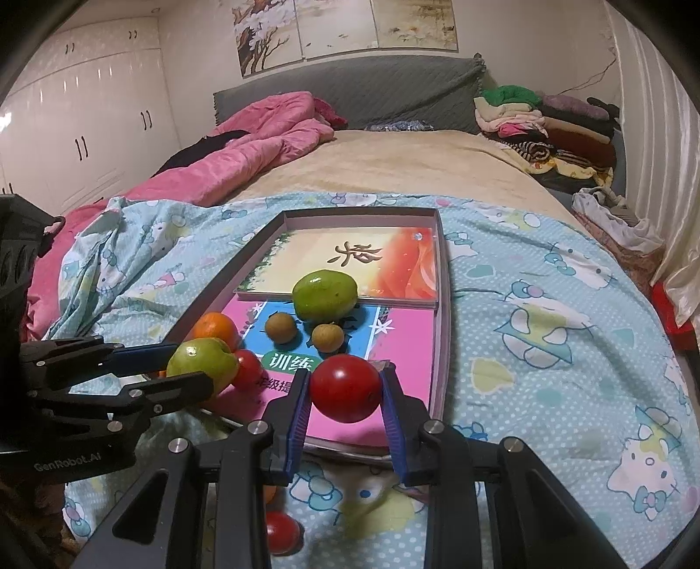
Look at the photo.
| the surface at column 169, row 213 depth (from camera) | 16.7 inches |
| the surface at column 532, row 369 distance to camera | 6.6 inches |
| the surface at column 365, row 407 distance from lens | 4.0 inches |
